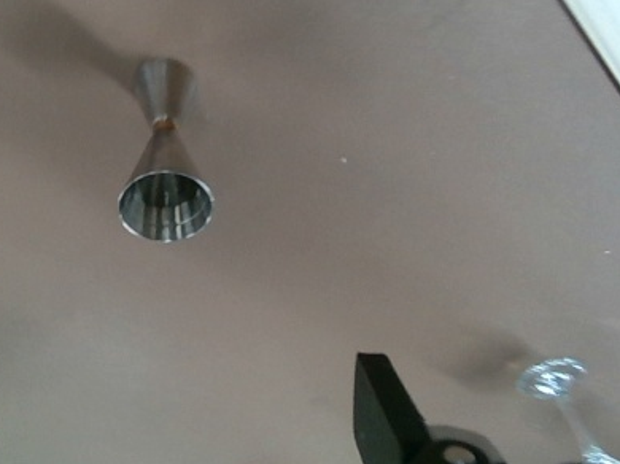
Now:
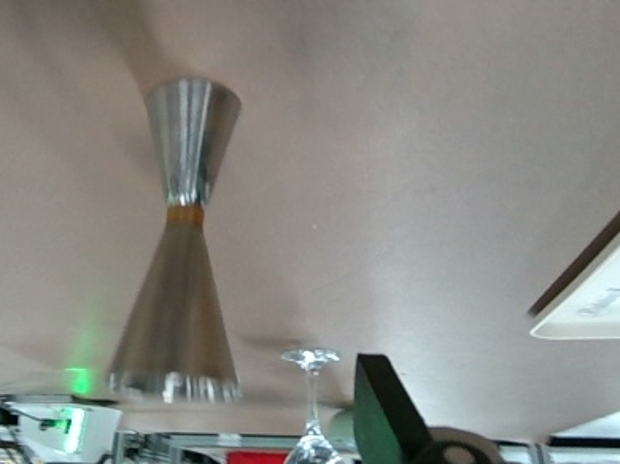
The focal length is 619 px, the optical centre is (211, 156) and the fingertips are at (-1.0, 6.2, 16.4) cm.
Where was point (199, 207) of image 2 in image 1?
[172, 122]
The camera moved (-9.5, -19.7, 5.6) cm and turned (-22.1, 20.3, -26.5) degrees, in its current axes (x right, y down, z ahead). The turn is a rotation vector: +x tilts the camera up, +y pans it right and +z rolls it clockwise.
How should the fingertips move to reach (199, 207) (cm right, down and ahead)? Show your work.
In image 1: (172, 122)
Lens distortion: small
With the camera's turn undone = (172, 122) rotated by (22.1, -20.3, 26.5) degrees = (12, -219)
Parallax in y = -219 − 207 = -426 px
Pixels from centre = -219 − 156 = -375 px
Depth = (focal length × move down − pixels from centre × move ahead) ÷ parallax = (619 × (-19.7) − (-375) × 5.6) ÷ (-426) = (-12194.3 − (-2100)) ÷ (-426) = -10094.3 ÷ (-426) = 23.7 cm
Right of the camera = (x − centre x) × depth ÷ focal length = (199 − 211) × 23.7 ÷ 619 = -0.5 cm
Down from the camera = (y − centre y) × depth ÷ focal length = (207 − 156) × 23.7 ÷ 619 = 2.0 cm
Offset = (right, down, depth) − fingertips = (-0.5, 2.0, 23.7) − (-1.0, 6.2, 16.4) = (0.5, -4.2, 7.3) cm
Would closing now pinch that exact spot? no
